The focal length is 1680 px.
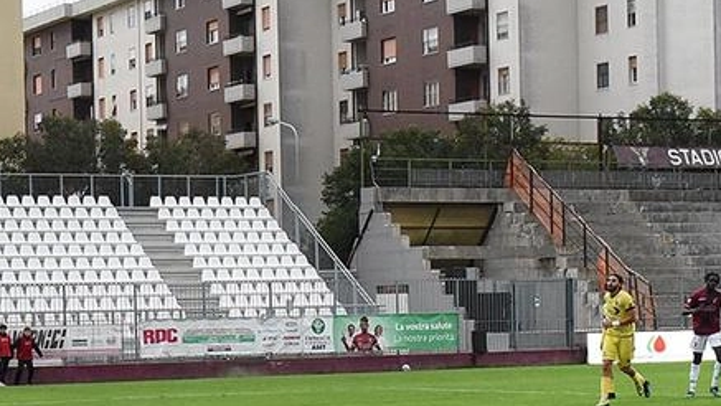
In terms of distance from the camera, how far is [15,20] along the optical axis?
70.6 metres

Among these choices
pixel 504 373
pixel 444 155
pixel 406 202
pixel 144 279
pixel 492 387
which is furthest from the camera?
pixel 444 155

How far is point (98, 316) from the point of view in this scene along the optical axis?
41.2m

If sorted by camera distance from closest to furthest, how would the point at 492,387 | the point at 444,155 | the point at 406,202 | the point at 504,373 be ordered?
the point at 492,387
the point at 504,373
the point at 406,202
the point at 444,155

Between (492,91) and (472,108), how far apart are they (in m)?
1.26

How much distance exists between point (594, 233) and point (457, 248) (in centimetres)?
470

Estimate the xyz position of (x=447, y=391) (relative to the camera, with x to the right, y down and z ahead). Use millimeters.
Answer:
(1630, 3523, 31202)

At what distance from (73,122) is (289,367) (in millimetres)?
38254

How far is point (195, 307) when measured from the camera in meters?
44.5

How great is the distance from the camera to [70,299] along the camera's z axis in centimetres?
4147

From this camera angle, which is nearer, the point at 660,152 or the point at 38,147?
the point at 660,152

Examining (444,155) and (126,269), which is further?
(444,155)

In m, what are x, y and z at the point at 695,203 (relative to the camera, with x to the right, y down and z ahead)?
(12.13, 0.03, 60.66)

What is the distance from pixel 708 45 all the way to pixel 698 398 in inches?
1921

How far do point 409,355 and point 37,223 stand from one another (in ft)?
38.7

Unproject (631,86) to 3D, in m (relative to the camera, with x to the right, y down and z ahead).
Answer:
(12.36, -5.31, 76.56)

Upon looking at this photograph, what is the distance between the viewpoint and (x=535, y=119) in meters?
76.7

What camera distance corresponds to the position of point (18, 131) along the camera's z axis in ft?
233

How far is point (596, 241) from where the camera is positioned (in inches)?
2163

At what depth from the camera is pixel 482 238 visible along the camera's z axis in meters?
59.9

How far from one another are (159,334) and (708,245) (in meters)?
23.2

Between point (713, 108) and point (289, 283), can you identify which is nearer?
point (289, 283)

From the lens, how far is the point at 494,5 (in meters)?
79.7
